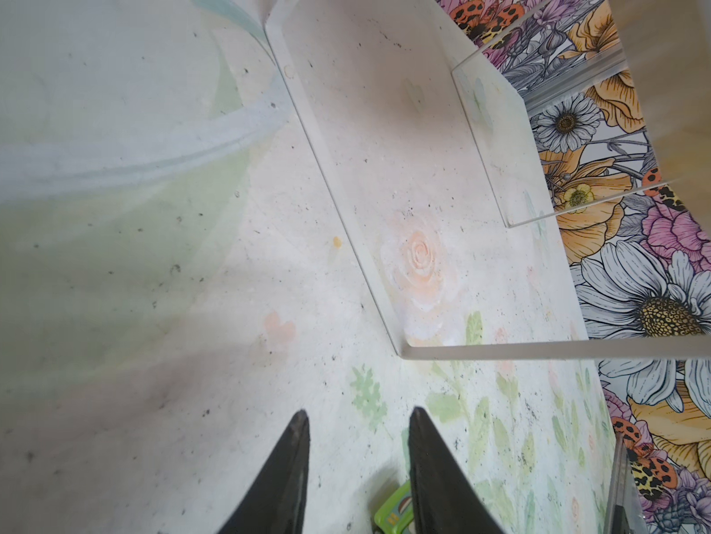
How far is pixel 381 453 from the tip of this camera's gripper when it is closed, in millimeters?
88

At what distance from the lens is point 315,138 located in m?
0.181

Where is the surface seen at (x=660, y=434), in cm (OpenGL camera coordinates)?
(63.3, -32.3, -61.8)

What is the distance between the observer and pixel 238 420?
0.395ft

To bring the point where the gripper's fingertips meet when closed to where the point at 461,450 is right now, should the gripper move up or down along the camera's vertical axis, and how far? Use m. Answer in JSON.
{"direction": "down", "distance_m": 0.077}

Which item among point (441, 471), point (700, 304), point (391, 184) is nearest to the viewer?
point (441, 471)

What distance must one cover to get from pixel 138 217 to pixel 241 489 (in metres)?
0.102

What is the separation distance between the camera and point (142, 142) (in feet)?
0.380

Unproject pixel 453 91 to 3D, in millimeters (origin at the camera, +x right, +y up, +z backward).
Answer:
(123, 204, -365)

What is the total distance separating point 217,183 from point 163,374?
0.074 metres

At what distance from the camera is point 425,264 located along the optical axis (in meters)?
0.239

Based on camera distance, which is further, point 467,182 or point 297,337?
point 467,182

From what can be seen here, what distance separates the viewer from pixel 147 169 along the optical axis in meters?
0.115

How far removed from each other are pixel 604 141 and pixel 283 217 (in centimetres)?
79.4

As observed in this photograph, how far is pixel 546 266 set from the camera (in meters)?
0.504

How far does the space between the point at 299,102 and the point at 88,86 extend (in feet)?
0.324

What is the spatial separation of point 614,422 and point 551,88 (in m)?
0.720

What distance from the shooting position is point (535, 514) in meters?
0.283

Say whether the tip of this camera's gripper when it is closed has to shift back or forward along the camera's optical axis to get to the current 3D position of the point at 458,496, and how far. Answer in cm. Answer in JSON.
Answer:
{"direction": "back", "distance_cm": 3.3}

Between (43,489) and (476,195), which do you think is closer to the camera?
(43,489)

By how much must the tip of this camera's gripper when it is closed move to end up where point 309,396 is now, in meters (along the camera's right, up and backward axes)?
(-0.023, -0.009, -0.049)

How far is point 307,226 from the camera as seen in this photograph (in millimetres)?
163

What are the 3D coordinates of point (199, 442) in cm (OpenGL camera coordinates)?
(-5.6, -5.8, -11.0)

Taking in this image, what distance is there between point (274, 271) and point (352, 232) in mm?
60

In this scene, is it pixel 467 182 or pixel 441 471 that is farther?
pixel 467 182

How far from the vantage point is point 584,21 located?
0.511 m

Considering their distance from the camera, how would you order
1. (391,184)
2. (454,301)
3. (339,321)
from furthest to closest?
1. (454,301)
2. (391,184)
3. (339,321)
